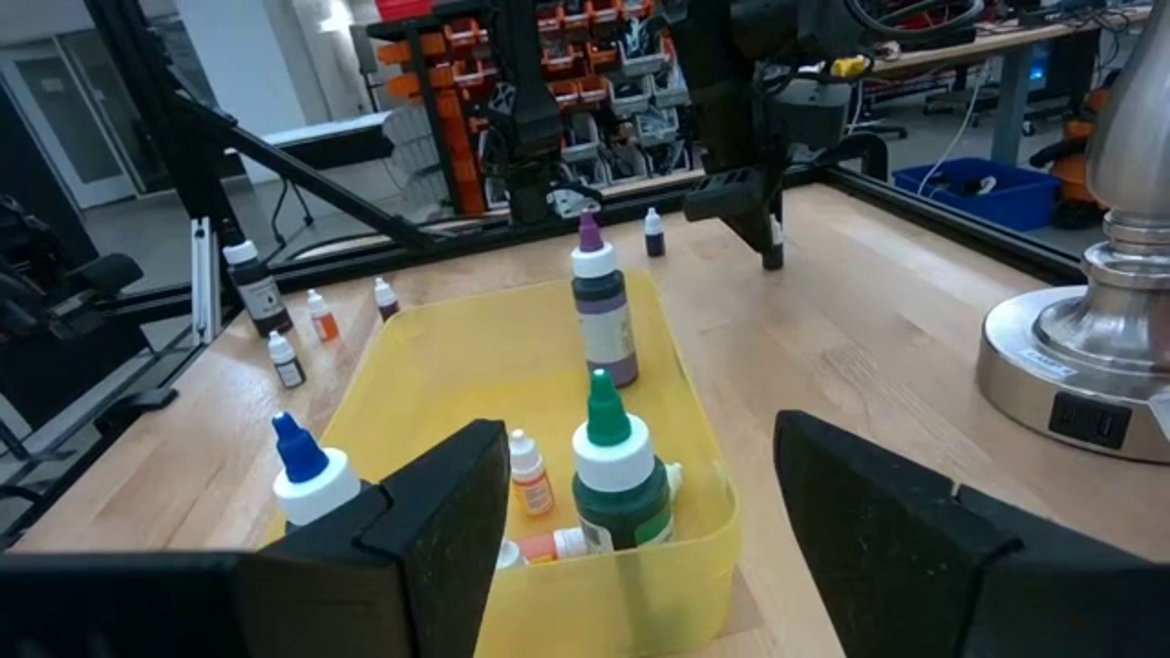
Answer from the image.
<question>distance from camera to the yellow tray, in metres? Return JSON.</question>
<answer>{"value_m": 0.437}</answer>
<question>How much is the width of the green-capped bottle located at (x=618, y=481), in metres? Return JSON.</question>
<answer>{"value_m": 0.027}</answer>
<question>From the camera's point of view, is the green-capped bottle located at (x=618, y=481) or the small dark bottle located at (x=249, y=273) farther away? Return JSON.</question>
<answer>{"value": "small dark bottle"}</answer>
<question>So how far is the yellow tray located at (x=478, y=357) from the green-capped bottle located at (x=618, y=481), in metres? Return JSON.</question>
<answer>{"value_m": 0.258}</answer>
